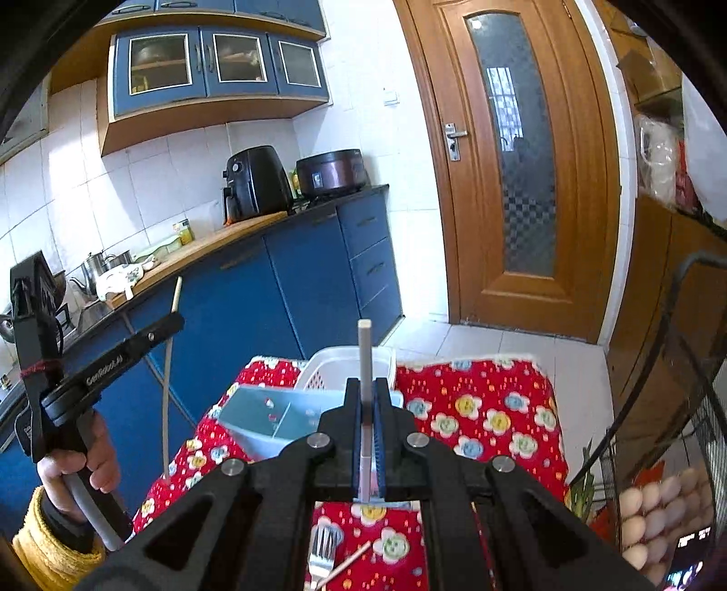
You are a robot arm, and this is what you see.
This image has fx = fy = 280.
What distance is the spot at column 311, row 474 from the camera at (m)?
about 0.065 m
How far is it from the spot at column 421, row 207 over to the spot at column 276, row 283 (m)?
about 0.830 m
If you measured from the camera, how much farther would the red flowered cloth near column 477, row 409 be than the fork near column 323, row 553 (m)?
about 0.148 m
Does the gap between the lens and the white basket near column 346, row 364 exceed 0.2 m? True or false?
true
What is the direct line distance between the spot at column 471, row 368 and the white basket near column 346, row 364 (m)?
about 0.200 m
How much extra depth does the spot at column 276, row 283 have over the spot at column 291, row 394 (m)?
about 0.571 m
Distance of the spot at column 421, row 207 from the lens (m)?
about 1.284 m
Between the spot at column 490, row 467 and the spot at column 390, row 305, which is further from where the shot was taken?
the spot at column 390, row 305
